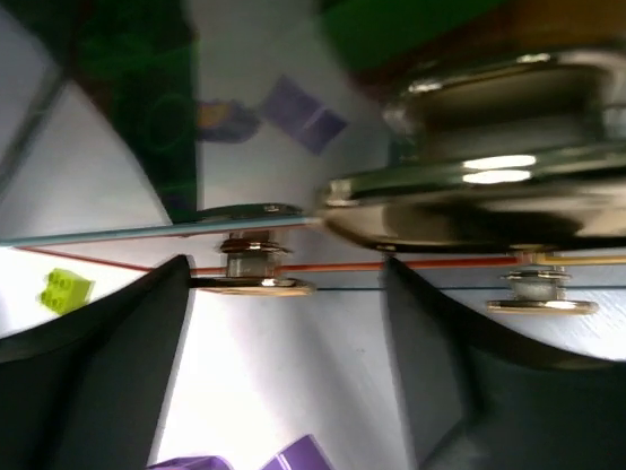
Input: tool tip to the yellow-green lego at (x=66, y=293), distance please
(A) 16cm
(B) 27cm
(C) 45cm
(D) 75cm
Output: (B)
